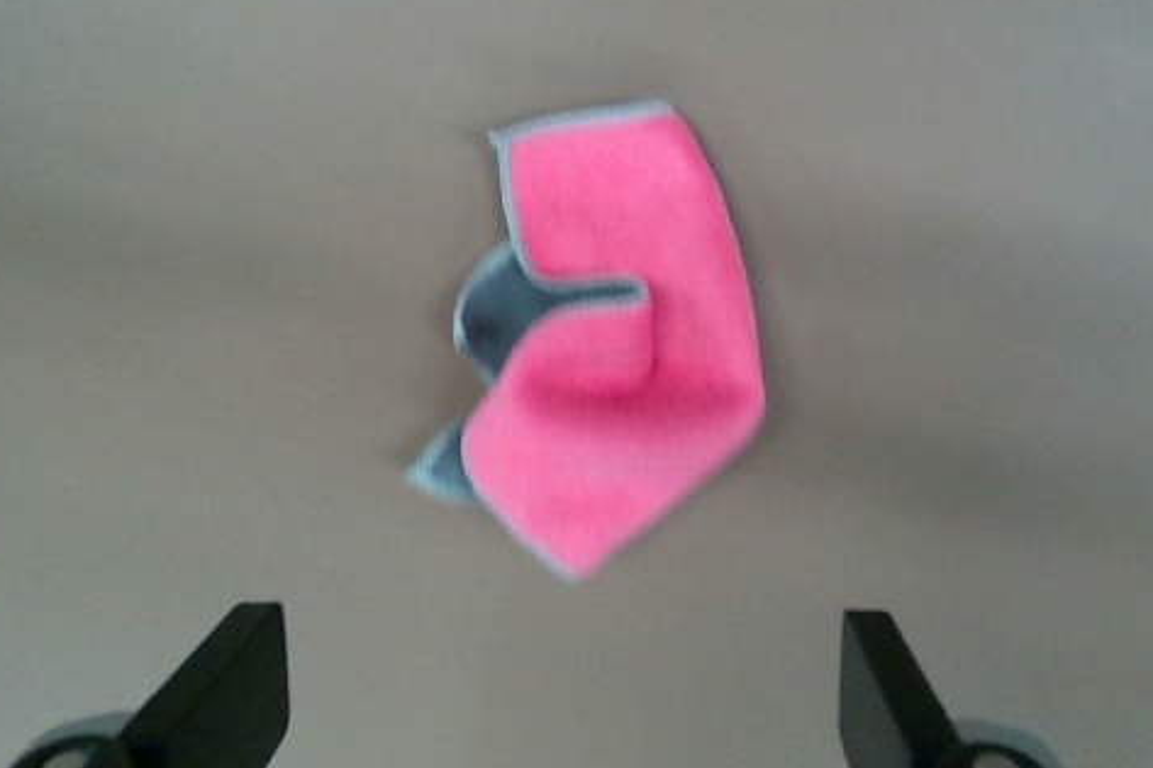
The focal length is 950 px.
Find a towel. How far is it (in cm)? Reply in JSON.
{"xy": [605, 323], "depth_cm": 40.7}
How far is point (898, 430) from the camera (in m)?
0.440
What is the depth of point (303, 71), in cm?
39.7
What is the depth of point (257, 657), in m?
0.138
